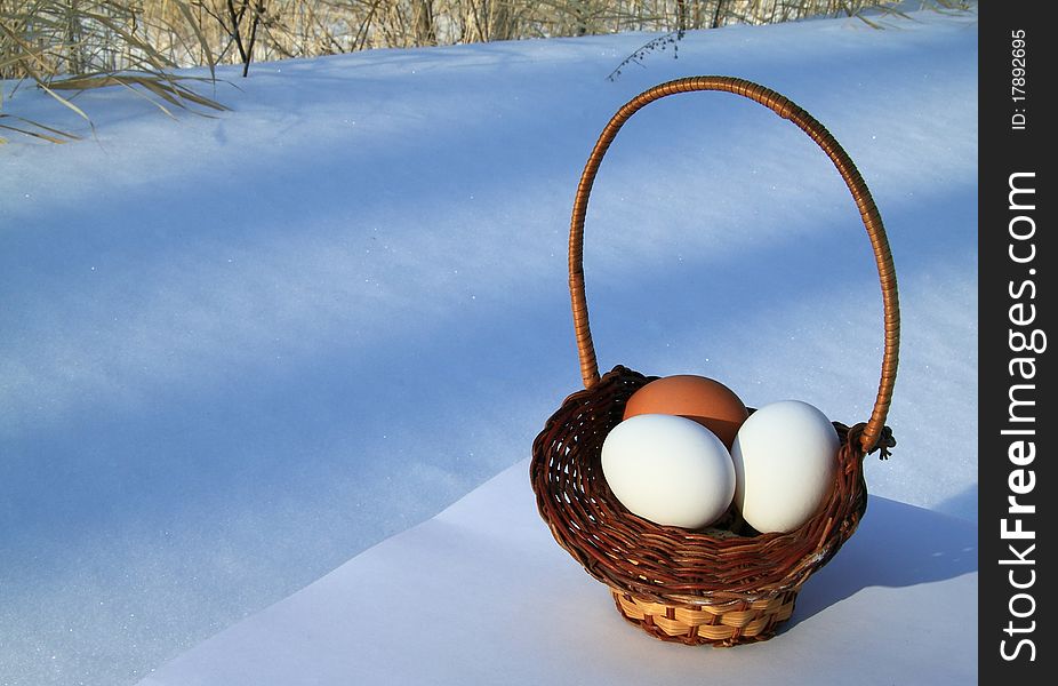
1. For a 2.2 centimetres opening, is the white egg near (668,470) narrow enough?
No.
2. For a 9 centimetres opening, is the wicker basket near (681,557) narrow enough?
No.
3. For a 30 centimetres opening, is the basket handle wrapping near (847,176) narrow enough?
Yes.
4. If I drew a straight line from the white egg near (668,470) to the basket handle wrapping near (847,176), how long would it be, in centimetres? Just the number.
14.8
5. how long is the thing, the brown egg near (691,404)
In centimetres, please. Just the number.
5.5
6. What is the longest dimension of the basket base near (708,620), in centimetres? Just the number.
7.2
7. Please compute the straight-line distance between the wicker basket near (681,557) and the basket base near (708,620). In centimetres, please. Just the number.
3.8
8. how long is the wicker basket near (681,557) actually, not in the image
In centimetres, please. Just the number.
24.1
